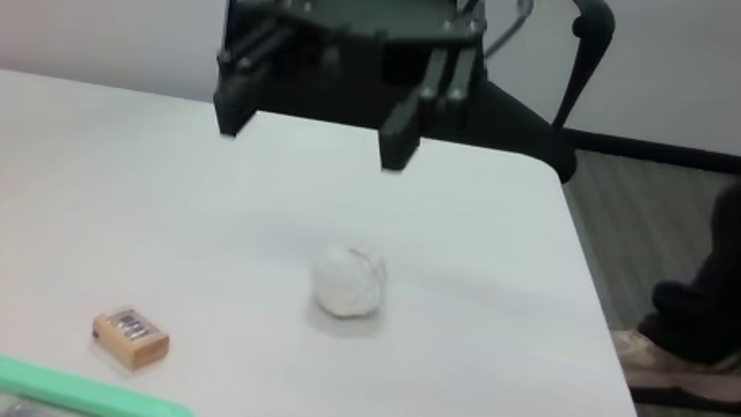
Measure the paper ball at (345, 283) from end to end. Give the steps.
True size: about 4.0 cm
Edges: (311, 283), (385, 283)
Size in pixels = 385 - 311 = 74 px
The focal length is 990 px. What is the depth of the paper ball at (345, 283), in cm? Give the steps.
Depth = focal length * true size / size in pixels = 990 * 4.0 / 74 = 53.5 cm
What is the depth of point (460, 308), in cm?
54.2
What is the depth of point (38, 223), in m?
0.574
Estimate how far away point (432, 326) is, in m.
0.522
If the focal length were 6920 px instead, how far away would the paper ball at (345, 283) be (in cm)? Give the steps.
Depth = focal length * true size / size in pixels = 6920 * 4.0 / 74 = 374.1 cm
